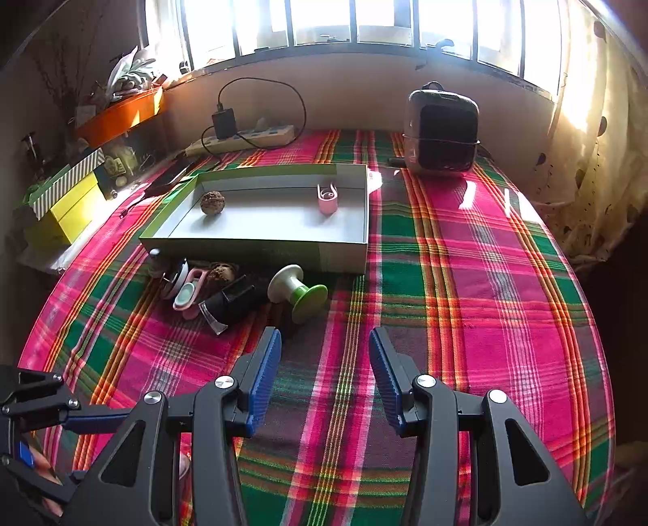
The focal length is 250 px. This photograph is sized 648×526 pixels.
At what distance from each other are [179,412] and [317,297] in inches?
4.82

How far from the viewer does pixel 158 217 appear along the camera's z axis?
0.803ft

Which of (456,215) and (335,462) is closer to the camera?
(335,462)

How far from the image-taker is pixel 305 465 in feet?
0.37

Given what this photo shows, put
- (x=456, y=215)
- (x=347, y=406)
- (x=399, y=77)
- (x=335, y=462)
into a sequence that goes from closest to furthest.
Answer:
1. (x=335, y=462)
2. (x=347, y=406)
3. (x=456, y=215)
4. (x=399, y=77)

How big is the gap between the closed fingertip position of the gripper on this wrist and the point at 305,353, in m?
0.04

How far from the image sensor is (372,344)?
10.9 cm

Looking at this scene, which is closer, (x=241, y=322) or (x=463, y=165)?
(x=241, y=322)

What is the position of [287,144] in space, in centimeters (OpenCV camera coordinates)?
(-7.1, -25.9, 45.7)

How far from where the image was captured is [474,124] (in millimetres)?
257

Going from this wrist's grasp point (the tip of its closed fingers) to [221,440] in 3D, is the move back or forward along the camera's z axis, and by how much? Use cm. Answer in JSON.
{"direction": "back", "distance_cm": 7.8}

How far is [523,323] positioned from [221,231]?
32.2 centimetres

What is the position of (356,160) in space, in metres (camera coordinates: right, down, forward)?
(0.056, -0.183, 0.380)

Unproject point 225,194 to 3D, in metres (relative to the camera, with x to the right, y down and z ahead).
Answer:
(-0.138, -0.109, 0.324)

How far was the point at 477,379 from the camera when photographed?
0.14m

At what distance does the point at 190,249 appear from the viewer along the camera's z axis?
0.717 ft

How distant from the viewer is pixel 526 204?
0.29m

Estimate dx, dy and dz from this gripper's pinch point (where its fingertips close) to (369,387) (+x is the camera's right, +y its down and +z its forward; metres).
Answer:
(0.029, 0.039, 0.017)

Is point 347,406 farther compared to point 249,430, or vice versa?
point 347,406

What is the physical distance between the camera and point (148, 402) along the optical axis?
0.06 metres

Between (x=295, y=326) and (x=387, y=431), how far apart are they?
100 millimetres

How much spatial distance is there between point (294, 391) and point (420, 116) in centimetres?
34.0

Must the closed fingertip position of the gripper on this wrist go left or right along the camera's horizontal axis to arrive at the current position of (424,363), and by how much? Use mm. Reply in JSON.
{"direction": "right", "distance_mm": 69}

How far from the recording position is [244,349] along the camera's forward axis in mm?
170

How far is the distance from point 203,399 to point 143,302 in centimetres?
20.0

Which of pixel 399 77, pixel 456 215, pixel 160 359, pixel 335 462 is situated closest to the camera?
pixel 335 462

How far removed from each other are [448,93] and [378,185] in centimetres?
17.8
